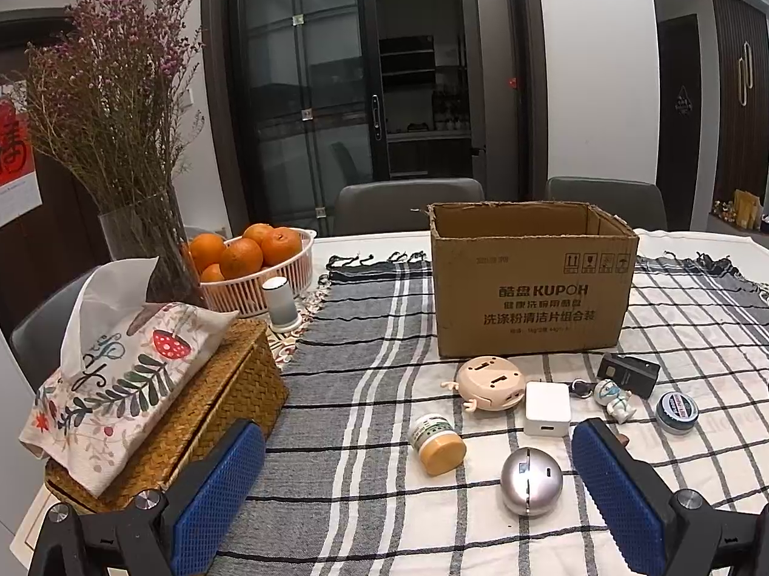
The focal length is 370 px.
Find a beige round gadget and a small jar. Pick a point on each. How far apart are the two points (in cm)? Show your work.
Beige round gadget: pixel (487, 383), depth ~ 35.1 cm
Small jar: pixel (440, 449), depth ~ 28.9 cm
Difference across the image ~ 6.5 cm
Depth difference = 35.1 - 28.9 = 6.2 cm
Total distance = sqrt(difference across the image**2 + depth difference**2) = sqrt(6.5**2 + 6.2**2) = 9.0 cm
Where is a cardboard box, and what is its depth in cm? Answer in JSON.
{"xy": [528, 277], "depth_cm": 37.7}
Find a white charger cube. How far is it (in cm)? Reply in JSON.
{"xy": [548, 400], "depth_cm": 34.2}
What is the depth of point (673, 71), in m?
2.27
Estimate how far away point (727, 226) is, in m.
1.99
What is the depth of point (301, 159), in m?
1.67
